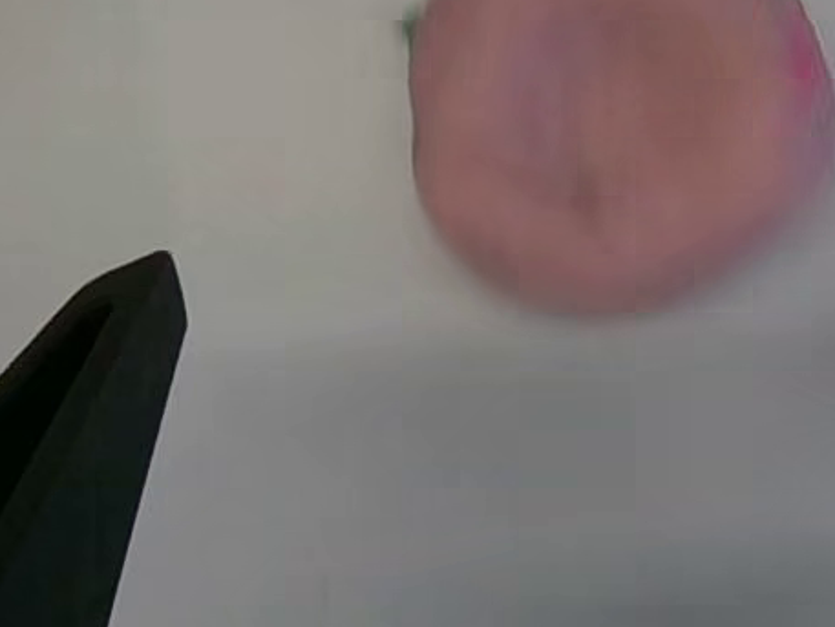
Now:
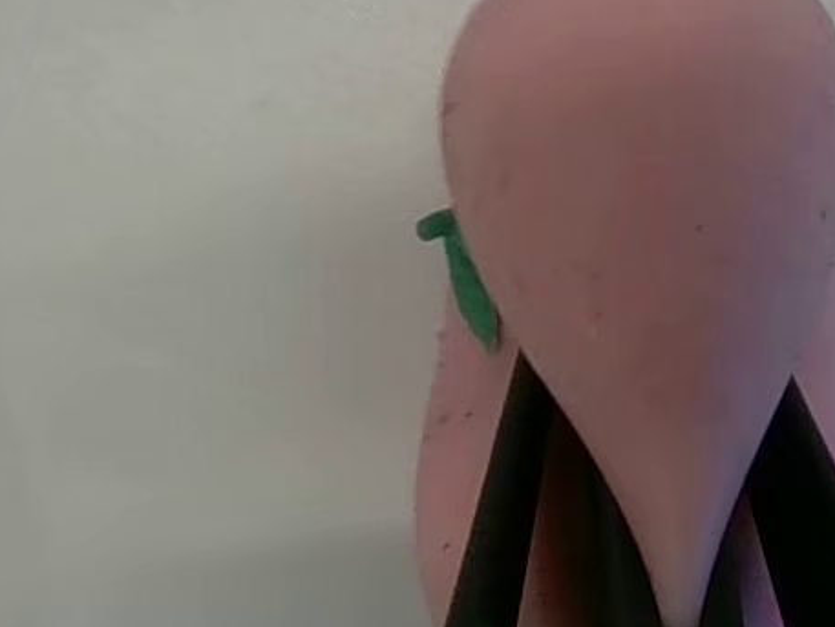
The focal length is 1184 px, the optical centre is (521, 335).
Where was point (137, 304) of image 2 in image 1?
[235, 121]
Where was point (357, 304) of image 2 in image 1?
[393, 128]
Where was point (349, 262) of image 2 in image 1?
[390, 97]
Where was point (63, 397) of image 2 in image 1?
[175, 187]
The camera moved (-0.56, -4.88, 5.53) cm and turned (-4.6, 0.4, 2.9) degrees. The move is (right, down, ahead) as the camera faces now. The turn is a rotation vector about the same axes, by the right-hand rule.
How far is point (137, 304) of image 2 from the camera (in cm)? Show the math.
In image 1: (235, 121)
Lens distortion: small
Without the rotation = (235, 121) rotated by (4.6, -0.4, -2.9) degrees = (208, 36)
Parallax in y = 36 − 304 = -268 px
Pixels from centre = 36 − 335 = -299 px
Depth = (focal length × move down − pixels from centre × move ahead) ÷ parallax = (1184 × (-4.88) − (-299) × 5.53) ÷ (-268) = (-5777.92 − (-1653.47)) ÷ (-268) = -4124.45 ÷ (-268) = 15.4 cm
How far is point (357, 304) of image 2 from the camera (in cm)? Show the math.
In image 1: (393, 128)
Lens distortion: small
Without the rotation = (393, 128) rotated by (4.6, -0.4, -2.9) degrees = (369, 35)
Parallax in y = 35 − 304 = -269 px
Pixels from centre = 35 − 335 = -300 px
Depth = (focal length × move down − pixels from centre × move ahead) ÷ parallax = (1184 × (-4.88) − (-300) × 5.53) ÷ (-269) = (-5777.92 − (-1659)) ÷ (-269) = -4118.92 ÷ (-269) = 15.3 cm
